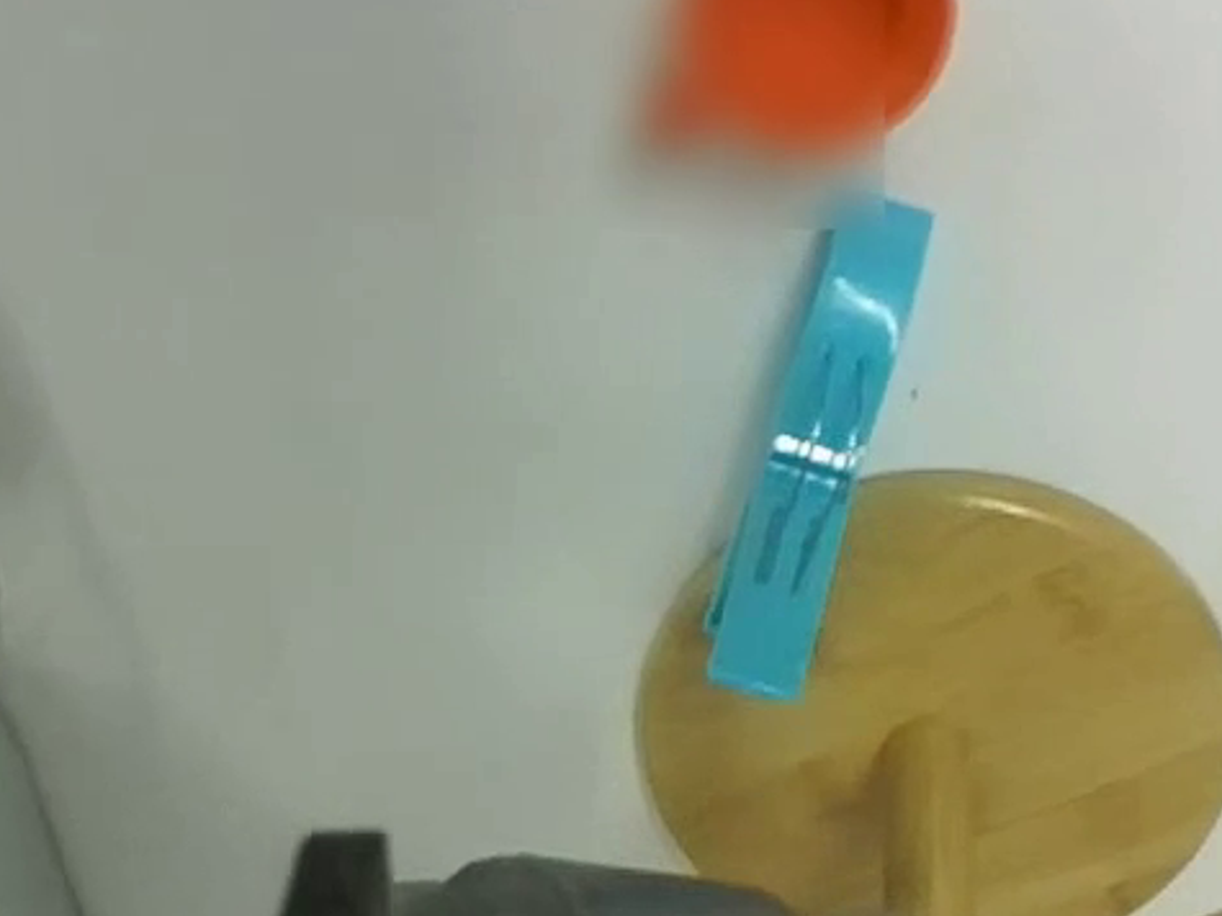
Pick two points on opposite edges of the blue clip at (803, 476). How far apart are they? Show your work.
Physical size ≈ 12.3 cm
Edges: (742, 691), (884, 199)
Size in pixels = sqrt((884 - 742)^2 + (691 - 199)^2) = 512 px
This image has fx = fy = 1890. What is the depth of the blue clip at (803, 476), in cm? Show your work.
Depth = focal length * physical size / size in pixels = 1890 * 12.3 / 512 = 45.4 cm
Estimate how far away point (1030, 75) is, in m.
0.44
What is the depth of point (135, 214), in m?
0.49
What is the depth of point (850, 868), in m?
0.55
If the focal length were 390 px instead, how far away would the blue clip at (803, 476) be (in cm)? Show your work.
Depth = focal length * physical size / size in pixels = 390 * 12.3 / 512 = 9.4 cm
